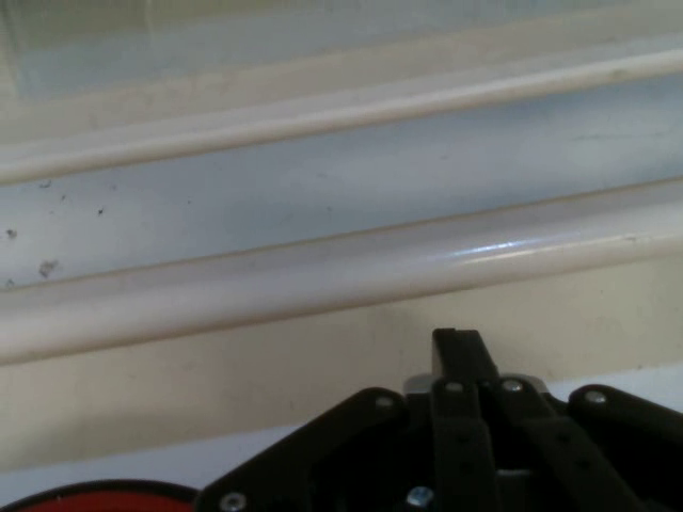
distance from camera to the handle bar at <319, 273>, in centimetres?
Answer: about 17.2 centimetres
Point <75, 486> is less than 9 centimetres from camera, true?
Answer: no
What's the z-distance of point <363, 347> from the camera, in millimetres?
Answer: about 257 millimetres
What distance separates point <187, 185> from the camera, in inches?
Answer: about 11.9 inches
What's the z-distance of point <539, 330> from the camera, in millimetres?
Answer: about 255 millimetres
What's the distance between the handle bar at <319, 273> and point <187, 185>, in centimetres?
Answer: about 15.1 centimetres
